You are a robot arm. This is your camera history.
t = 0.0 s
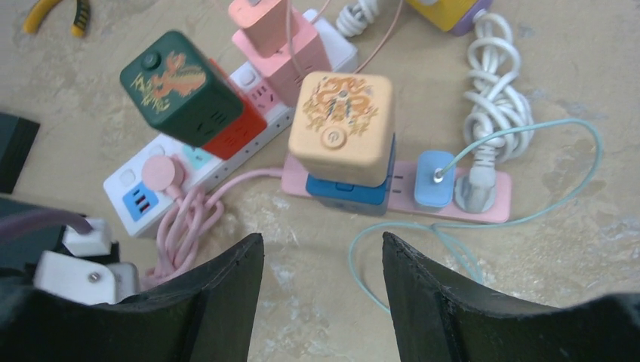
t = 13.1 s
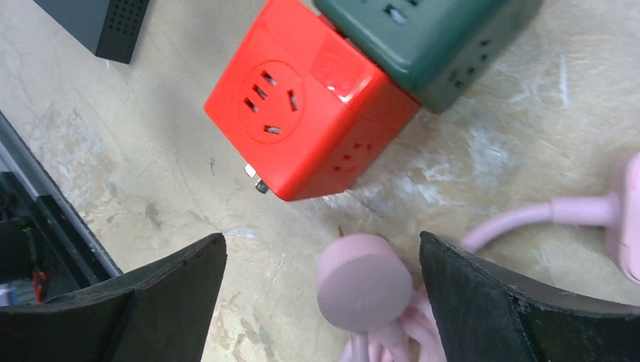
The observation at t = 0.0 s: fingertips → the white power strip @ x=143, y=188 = 272 mm
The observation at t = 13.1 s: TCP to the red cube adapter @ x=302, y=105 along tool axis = 18 mm
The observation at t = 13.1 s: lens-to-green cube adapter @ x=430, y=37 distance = 99 mm
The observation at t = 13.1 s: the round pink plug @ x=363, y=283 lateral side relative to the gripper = right
